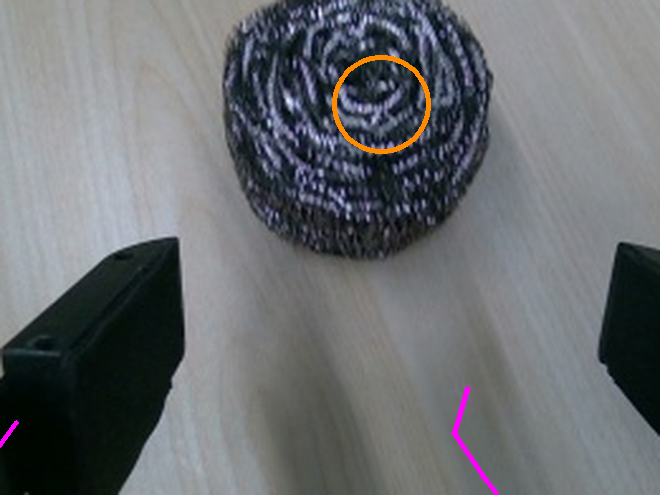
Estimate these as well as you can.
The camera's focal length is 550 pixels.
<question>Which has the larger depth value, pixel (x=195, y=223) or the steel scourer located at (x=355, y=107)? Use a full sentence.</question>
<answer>Of pixel (x=195, y=223) and the steel scourer located at (x=355, y=107), the one with the larger depth is pixel (x=195, y=223).</answer>
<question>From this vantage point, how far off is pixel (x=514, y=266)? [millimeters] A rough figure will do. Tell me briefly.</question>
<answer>The depth at pixel (x=514, y=266) is 137mm.</answer>
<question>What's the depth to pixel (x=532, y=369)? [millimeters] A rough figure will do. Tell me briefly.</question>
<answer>Pixel (x=532, y=369) has a depth from the camera of 131mm.</answer>
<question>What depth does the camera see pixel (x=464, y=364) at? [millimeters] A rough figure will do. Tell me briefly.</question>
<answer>The photo places pixel (x=464, y=364) at a depth of 132mm.</answer>
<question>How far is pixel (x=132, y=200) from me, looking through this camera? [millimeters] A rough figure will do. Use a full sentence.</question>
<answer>Seen from the camera, pixel (x=132, y=200) lies at a depth of 145mm.</answer>
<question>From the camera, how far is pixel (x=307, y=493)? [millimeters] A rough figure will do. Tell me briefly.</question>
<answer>In camera coordinates, pixel (x=307, y=493) has a depth of 127mm.</answer>
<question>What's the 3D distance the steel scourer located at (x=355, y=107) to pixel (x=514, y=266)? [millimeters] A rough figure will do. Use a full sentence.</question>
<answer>In the real scene, the steel scourer located at (x=355, y=107) and pixel (x=514, y=266) are separated by 61mm, point to point.</answer>
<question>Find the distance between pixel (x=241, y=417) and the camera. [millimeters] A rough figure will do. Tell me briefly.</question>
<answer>The distance between the lens and pixel (x=241, y=417) is 132mm.</answer>
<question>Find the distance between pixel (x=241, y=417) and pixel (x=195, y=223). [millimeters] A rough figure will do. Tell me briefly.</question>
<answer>Taking depth into account, pixel (x=241, y=417) and pixel (x=195, y=223) are 50mm apart.</answer>
